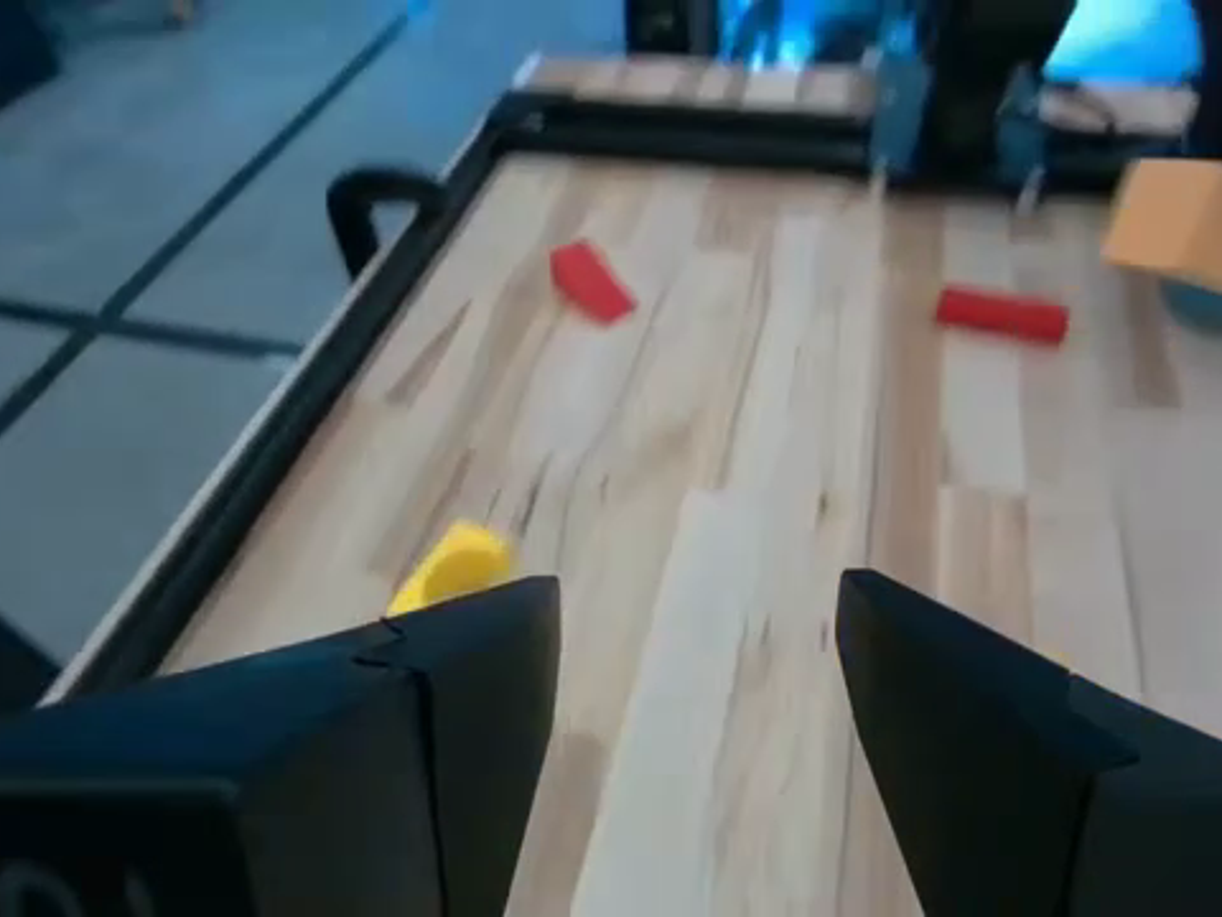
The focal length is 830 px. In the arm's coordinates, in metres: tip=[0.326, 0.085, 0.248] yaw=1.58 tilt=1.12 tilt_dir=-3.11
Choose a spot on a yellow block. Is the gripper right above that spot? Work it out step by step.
Yellow block: pixel (467, 564)
Where the gripper would land: below the picture
Gap right in the picture ≈ -0.098 m
Gap up in the picture ≈ 0.186 m
Picture right, in the arm's axes = (cos(yaw), sin(yaw)) = (cos(1.58), sin(1.58)) = (-0.009, 1.000)
Picture up, in the arm's axes = (-sin(yaw), cos(yaw)) = (-1.000, -0.009)
Move = gap right × picture right + gap up × picture up = -0.098 × (-0.009, 1.000) + 0.186 × (-1.000, -0.009) = (-0.185, -0.100) m
Target = tip + move = (0.326, 0.085) + (-0.185, -0.100) = (0.141, -0.015) m
Distance to move = √((-0.185)² + (-0.100)²) = 0.210 m
Lined up (within 0.02 m)? 0.210 ≥ 0.02, so no
